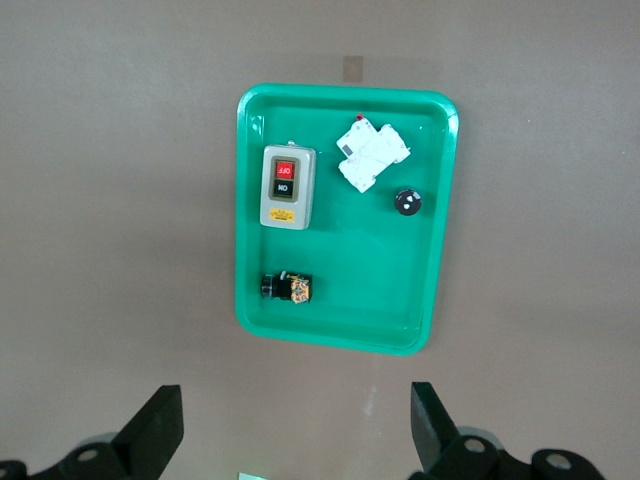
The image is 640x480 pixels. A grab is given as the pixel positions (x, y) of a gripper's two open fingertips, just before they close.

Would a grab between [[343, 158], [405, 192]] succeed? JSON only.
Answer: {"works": false, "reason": "blocked"}

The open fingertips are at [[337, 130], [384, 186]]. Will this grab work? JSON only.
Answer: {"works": true}

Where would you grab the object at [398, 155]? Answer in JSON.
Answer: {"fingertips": [[337, 169], [398, 127]]}

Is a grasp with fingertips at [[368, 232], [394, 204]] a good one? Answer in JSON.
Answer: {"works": false, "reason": "finger_hits_object"}

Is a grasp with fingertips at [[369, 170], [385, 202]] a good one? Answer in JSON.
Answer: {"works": false, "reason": "finger_hits_object"}

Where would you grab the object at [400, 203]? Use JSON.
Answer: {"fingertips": [[386, 206], [427, 191]]}

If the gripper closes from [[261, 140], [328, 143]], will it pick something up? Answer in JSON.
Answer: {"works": false, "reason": "off_balance"}

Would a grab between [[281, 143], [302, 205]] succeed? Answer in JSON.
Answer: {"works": false, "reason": "finger_hits_object"}

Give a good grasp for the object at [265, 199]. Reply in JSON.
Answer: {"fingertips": [[258, 184], [324, 189]]}

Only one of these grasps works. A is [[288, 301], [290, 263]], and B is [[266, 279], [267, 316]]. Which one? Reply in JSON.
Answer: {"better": "A", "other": "finger_hits_object"}

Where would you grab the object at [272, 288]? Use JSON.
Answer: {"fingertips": [[289, 259], [289, 304]]}

